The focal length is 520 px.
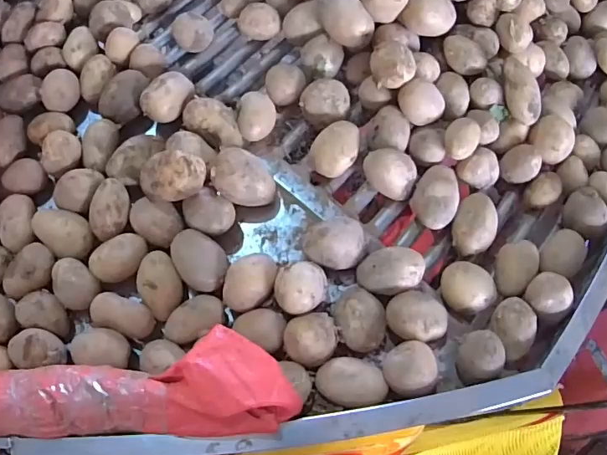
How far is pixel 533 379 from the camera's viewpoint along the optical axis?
0.450 metres

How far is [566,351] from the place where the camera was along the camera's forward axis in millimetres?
458

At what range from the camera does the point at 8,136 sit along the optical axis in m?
0.539

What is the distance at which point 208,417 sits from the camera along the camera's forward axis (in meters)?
0.398

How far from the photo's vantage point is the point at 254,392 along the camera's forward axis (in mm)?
403

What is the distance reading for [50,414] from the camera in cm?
40.0

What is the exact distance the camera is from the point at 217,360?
40.7 cm

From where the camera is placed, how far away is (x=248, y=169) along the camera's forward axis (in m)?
0.521
